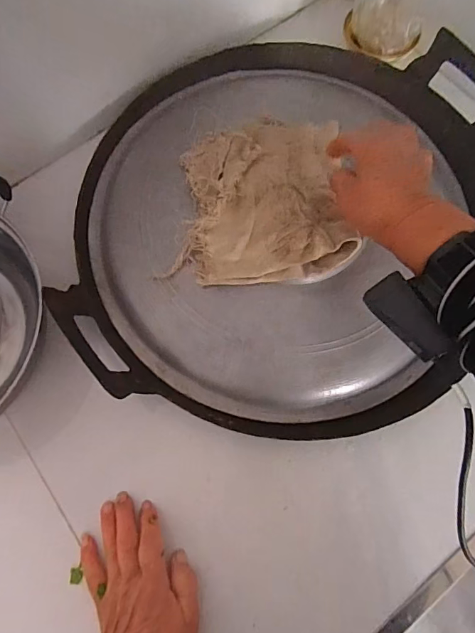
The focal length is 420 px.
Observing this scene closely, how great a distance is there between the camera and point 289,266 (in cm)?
42.1

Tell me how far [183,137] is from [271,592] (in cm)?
48.7

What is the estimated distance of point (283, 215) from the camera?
0.43 m

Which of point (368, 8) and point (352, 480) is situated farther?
point (368, 8)

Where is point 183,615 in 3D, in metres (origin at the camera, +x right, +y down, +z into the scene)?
(-0.046, 0.256, 0.359)

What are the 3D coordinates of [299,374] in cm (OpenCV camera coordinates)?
(6.3, 5.8, 42.2)

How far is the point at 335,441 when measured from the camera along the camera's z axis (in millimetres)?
434

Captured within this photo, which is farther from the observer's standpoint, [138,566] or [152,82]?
[152,82]

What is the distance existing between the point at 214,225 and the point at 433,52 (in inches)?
13.87

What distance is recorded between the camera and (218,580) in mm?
415

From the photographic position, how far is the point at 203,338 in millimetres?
425

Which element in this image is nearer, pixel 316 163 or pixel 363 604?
pixel 363 604

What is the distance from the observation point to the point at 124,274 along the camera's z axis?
448mm

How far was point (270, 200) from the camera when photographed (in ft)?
1.42

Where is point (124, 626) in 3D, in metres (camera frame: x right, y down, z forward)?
(-0.096, 0.262, 0.355)

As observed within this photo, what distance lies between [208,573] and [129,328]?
0.852 ft

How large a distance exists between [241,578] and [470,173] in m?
0.53

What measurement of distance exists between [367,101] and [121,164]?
314 millimetres

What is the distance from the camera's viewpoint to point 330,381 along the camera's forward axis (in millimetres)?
423

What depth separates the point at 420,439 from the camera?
42.3 centimetres

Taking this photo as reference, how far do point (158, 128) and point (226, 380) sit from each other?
308 millimetres

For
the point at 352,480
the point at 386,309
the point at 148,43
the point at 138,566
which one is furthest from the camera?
the point at 148,43

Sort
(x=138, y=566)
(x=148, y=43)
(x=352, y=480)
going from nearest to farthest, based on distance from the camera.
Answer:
(x=138, y=566), (x=352, y=480), (x=148, y=43)
